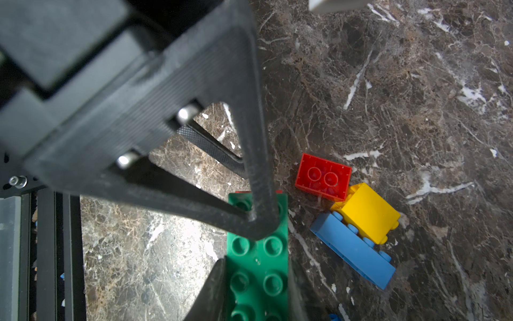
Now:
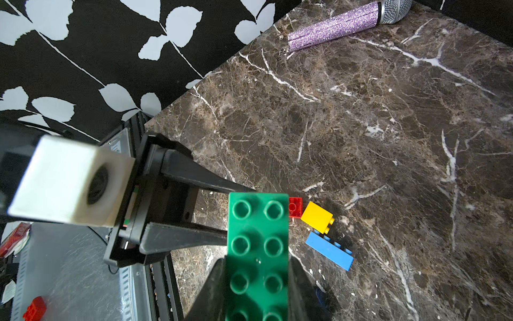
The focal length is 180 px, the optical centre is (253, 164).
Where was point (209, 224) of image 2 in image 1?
[166, 170]
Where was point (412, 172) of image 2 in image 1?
out of view
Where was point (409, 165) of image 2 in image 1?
[512, 162]
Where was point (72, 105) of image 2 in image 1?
out of view
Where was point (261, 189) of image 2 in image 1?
[274, 136]
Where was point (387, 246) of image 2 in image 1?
[459, 274]
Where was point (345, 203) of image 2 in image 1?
[408, 194]
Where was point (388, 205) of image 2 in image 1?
[471, 213]
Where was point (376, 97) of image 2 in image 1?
[484, 47]
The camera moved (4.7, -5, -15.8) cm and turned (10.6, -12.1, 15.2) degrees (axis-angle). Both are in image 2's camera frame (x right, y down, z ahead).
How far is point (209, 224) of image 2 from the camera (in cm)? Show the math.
Same point in image 1: (166, 170)
Lens distortion: small
Corrected for the turn = (166, 170) rotated by (-10.6, 12.1, -15.2) degrees = (215, 219)
Parallax in x = 215 - 209 = 6 px, too small to triangulate
Depth: about 37.3 cm
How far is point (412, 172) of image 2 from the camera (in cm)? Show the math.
Same point in image 1: out of view, so can't triangulate
Depth: about 28.5 cm
